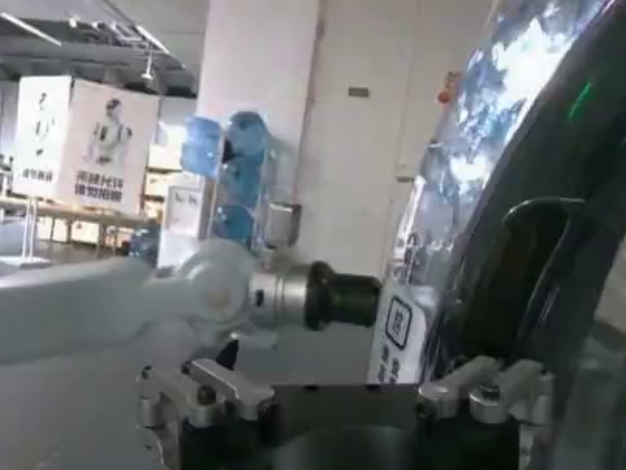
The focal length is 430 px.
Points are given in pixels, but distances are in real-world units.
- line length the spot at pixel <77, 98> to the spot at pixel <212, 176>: 0.64 m
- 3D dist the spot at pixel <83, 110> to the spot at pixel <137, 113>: 0.21 m
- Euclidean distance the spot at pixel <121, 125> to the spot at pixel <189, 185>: 0.39 m
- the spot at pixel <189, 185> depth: 1.77 m
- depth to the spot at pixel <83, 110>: 1.77 m
